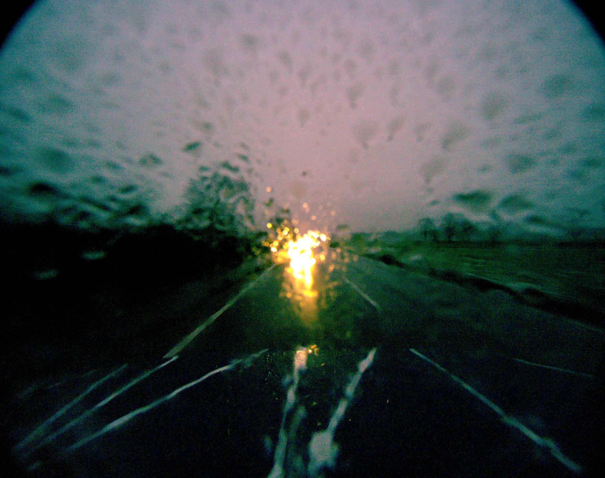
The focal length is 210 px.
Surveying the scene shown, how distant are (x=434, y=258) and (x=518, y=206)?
92.0 ft

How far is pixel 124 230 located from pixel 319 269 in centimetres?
2399

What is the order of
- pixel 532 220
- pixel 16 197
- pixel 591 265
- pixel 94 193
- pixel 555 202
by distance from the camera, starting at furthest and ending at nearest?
pixel 16 197
pixel 591 265
pixel 94 193
pixel 532 220
pixel 555 202

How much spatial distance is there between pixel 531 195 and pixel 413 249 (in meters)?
48.6

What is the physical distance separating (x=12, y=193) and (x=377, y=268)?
3429 centimetres

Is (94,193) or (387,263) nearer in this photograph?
(94,193)

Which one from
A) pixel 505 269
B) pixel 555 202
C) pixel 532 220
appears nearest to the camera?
pixel 555 202

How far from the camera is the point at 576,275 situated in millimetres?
14306

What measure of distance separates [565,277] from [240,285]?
20.0m

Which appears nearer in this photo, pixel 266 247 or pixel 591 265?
pixel 591 265

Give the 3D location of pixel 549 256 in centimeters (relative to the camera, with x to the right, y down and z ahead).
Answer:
(3347, 200, 2891)

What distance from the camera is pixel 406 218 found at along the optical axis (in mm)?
2316

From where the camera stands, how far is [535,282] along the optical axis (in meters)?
12.0

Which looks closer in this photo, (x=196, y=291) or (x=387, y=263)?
(x=196, y=291)

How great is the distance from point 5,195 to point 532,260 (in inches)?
2177

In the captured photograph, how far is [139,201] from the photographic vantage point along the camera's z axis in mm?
8880

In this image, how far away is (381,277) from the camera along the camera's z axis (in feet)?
30.6

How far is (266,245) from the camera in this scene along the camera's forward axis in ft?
119

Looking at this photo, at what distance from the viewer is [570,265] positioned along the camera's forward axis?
18.6 metres

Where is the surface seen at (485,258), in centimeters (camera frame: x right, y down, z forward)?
(2140, 206, 2504)

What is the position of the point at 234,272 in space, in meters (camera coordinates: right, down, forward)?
(-4.15, 1.85, 12.74)

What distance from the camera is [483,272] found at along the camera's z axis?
51.1ft

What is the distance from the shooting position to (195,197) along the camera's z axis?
2619 centimetres
